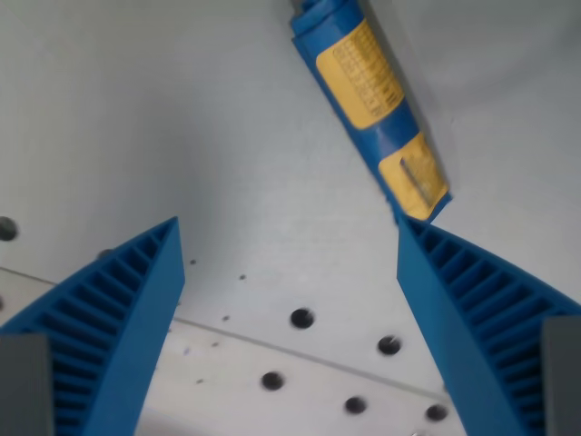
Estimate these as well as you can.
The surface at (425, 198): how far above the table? 0.026 meters
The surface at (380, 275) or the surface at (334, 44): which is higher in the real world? the surface at (334, 44)
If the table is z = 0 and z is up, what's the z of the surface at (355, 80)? 0.028 meters
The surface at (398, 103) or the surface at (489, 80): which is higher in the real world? the surface at (398, 103)
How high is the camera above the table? 0.332 meters
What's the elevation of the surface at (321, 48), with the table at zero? 0.025 meters
